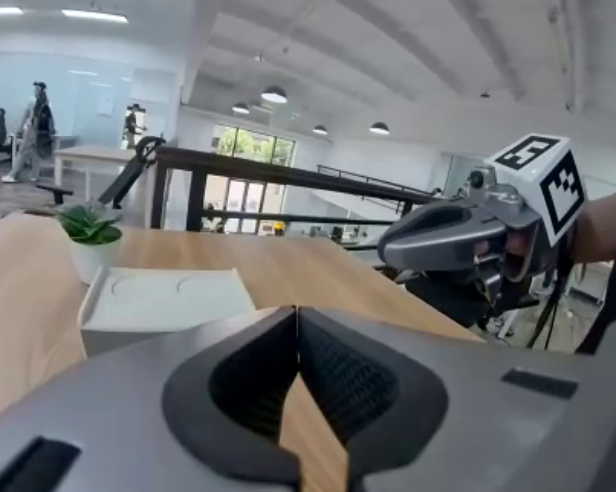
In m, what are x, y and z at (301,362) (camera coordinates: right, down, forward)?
(-0.003, 0.057, 0.111)

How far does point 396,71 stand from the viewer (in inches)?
159.47

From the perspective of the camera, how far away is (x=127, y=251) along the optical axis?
20.32 inches

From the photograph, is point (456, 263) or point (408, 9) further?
point (408, 9)

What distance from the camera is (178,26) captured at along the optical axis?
2859 mm

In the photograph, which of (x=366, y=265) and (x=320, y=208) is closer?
(x=366, y=265)

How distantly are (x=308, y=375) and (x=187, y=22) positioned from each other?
568.5 cm

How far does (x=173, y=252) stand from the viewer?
59.1 cm

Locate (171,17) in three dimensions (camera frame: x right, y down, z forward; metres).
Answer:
(-2.683, -4.315, 2.661)

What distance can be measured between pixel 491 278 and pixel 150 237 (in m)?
0.782

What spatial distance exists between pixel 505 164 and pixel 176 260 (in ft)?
2.193

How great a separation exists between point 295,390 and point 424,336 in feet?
1.056

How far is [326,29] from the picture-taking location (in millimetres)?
3124

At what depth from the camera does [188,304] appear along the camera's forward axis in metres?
0.334

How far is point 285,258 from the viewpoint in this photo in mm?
756

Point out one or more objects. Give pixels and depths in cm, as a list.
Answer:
- white box [162, 301]: 31.9 cm

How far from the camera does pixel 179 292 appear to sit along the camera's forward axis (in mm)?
350

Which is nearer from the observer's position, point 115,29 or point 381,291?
point 381,291
